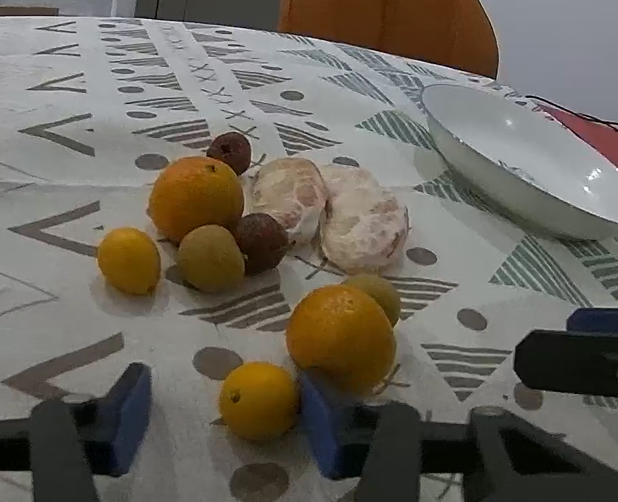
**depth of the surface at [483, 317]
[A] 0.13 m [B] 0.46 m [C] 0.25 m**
[C] 0.25 m

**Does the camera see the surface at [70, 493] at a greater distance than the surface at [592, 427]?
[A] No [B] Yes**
[A] No

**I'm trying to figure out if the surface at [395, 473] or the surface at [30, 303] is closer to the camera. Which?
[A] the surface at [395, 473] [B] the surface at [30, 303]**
[A] the surface at [395, 473]

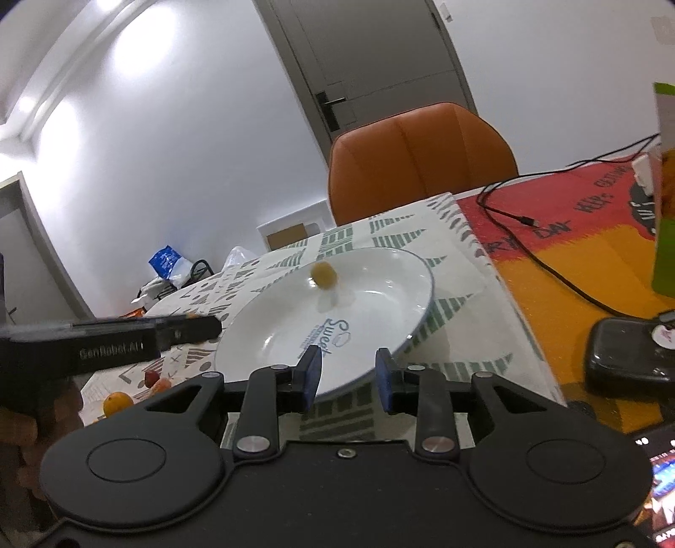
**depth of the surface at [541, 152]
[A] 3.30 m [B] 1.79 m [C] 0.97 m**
[C] 0.97 m

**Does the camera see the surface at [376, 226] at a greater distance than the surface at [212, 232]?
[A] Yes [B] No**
[B] No

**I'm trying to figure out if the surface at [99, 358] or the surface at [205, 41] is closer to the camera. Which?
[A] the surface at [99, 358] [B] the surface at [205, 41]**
[A] the surface at [99, 358]

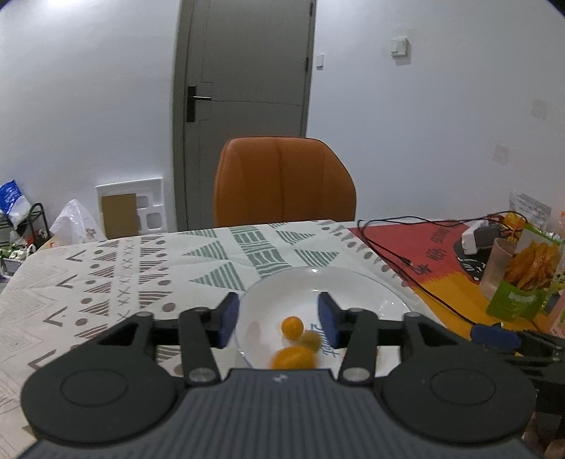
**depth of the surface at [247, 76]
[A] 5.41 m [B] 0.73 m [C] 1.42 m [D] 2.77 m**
[C] 1.42 m

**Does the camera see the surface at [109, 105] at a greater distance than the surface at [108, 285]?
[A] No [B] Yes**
[B] Yes

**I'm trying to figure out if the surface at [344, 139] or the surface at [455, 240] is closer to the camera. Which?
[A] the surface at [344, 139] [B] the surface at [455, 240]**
[B] the surface at [455, 240]

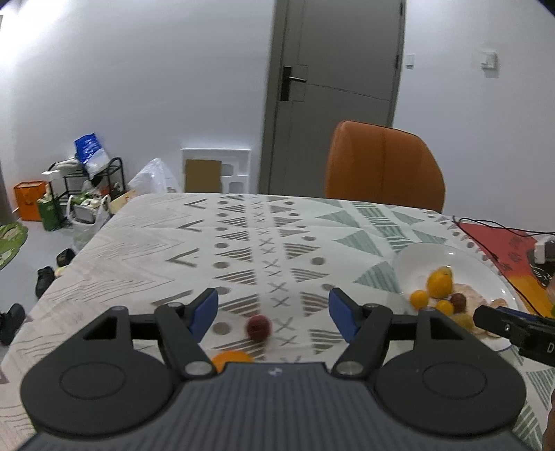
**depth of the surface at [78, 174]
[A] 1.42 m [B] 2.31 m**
[A] 1.42 m

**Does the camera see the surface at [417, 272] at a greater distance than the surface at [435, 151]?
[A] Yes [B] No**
[B] No

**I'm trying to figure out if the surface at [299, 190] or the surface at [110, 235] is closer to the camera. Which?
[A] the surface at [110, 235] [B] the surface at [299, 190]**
[A] the surface at [110, 235]

